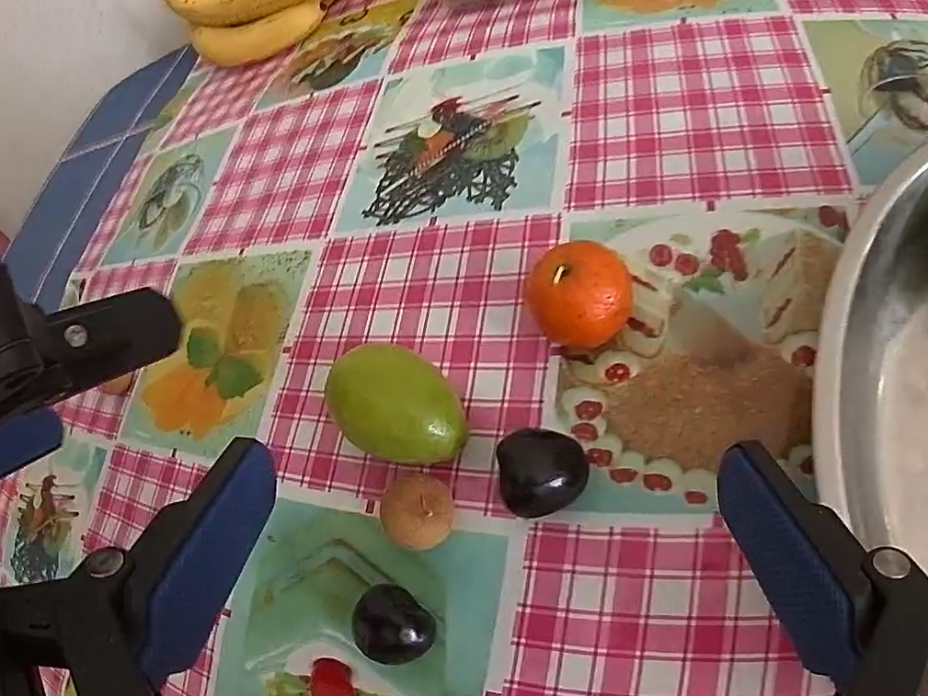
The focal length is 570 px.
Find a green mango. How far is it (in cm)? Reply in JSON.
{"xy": [390, 401], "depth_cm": 17.8}
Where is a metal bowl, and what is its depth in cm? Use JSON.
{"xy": [910, 409], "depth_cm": 14.1}
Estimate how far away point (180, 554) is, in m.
0.069
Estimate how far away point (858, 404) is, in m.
0.138
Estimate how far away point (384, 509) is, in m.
0.171
